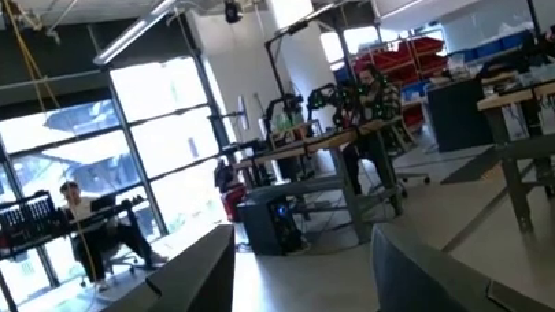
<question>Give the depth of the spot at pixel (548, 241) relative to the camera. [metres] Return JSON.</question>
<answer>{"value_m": 2.52}</answer>
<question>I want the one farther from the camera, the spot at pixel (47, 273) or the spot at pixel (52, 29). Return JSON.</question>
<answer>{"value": "spot at pixel (52, 29)"}</answer>
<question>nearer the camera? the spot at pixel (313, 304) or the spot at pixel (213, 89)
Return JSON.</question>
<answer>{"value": "spot at pixel (313, 304)"}</answer>
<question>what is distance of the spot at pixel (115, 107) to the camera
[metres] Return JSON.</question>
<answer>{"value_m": 5.68}</answer>
